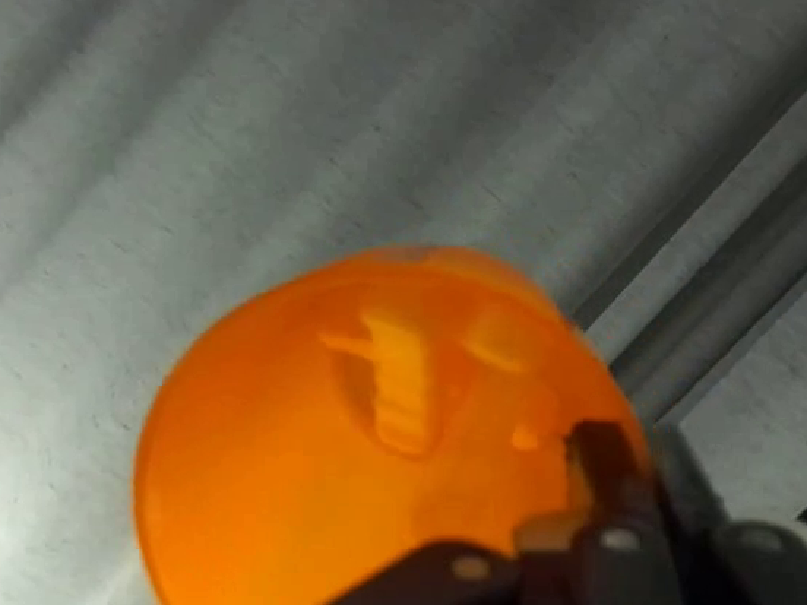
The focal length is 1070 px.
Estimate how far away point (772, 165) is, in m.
1.20
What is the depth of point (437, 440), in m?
0.20
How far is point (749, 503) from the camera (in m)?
1.09
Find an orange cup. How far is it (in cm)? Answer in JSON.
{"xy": [370, 406], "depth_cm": 19.8}
